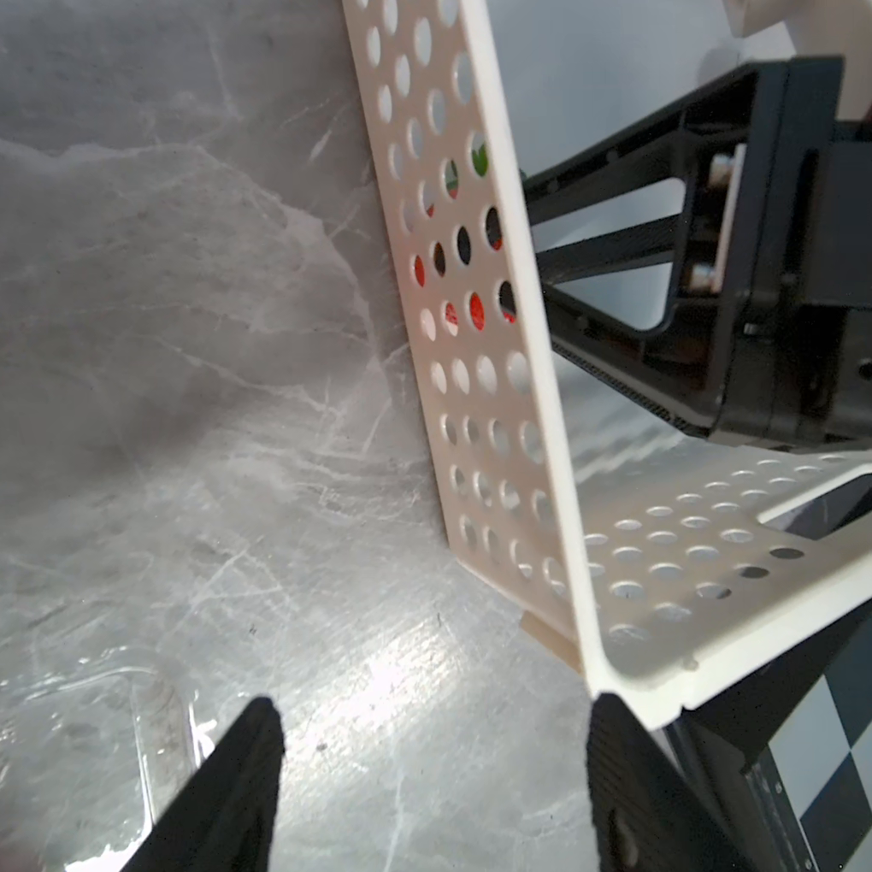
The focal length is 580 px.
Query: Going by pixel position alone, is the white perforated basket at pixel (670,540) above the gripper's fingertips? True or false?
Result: True.
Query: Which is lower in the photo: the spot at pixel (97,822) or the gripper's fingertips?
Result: The spot at pixel (97,822).
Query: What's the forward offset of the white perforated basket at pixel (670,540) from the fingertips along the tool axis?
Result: Around 3.1 in.
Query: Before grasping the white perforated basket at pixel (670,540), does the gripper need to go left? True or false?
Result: False.
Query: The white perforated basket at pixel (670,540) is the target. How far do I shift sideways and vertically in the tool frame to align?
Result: 2.8 in right / 1.1 in down.
